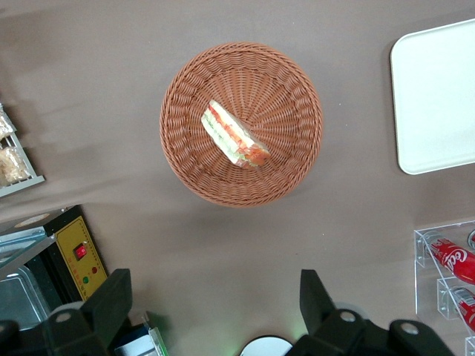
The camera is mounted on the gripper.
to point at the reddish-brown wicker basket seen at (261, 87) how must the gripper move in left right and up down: To face the reddish-brown wicker basket head-on, the hand should translate 5.6 centimetres to the right and 16.4 centimetres up.
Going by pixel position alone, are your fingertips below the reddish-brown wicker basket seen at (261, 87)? Yes.
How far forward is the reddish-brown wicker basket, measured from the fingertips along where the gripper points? Along where the gripper points, the separation between its tips and the reddish-brown wicker basket is 40.5 centimetres.
